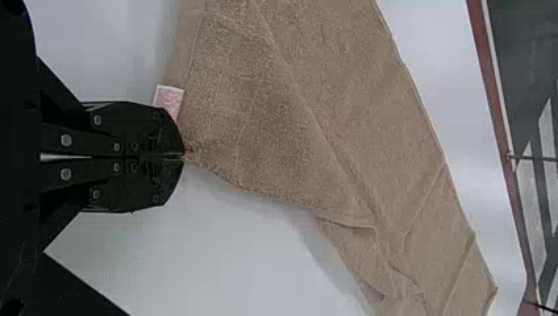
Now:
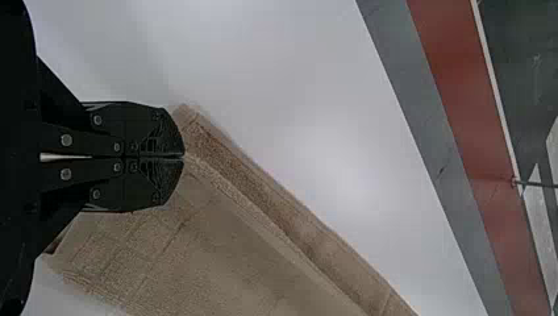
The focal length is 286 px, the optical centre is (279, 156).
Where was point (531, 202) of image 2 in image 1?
[522, 176]
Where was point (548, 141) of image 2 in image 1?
[540, 120]
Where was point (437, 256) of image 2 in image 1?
[479, 137]
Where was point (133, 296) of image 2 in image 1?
[240, 22]
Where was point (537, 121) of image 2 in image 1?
[531, 101]
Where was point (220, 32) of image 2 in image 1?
out of view
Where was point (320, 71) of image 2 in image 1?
out of view
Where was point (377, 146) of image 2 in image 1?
out of view
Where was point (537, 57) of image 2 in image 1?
[534, 36]
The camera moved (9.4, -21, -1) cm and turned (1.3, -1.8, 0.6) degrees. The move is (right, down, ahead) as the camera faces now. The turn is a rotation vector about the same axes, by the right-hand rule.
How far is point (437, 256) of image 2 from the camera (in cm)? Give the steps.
In image 1: (479, 137)
Lens distortion: small
With the camera's turn undone = (479, 137) rotated by (-1.3, 1.8, -0.6) degrees = (492, 141)
Disparity in y = 141 - 256 = -115 px
Pixels from centre = 141 - 156 = -15 px
Depth = (focal length * move down - pixels from centre * move ahead) / disparity = (286 * (-21) - (-15) * (-1)) / (-115) = (-6006 - 15) / (-115) = -6021 / (-115) = 52.4 cm
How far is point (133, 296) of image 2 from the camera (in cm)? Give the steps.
In image 1: (240, 22)
Lens distortion: small
With the camera's turn undone = (240, 22) rotated by (-1.3, 1.8, -0.6) degrees = (248, 31)
Disparity in y = 31 - 296 = -265 px
Pixels from centre = 31 - 156 = -125 px
Depth = (focal length * move down - pixels from centre * move ahead) / disparity = (286 * (-21) - (-125) * (-1)) / (-265) = (-6006 - 125) / (-265) = -6131 / (-265) = 23.1 cm
